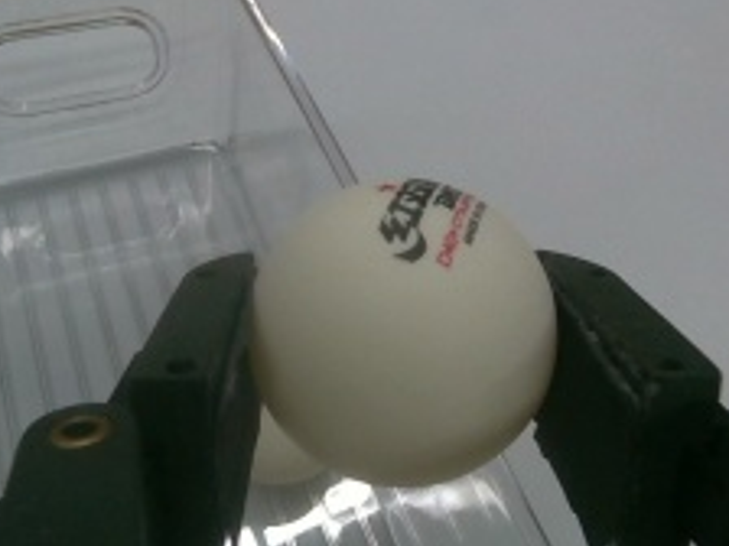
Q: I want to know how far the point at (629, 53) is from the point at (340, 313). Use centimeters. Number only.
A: 29.7
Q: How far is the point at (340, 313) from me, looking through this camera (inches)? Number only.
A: 2.8
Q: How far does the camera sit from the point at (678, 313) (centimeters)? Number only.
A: 24.5
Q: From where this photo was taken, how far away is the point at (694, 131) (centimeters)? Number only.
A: 29.9
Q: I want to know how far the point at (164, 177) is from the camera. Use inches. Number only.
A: 9.5
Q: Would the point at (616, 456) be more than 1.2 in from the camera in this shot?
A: Yes.
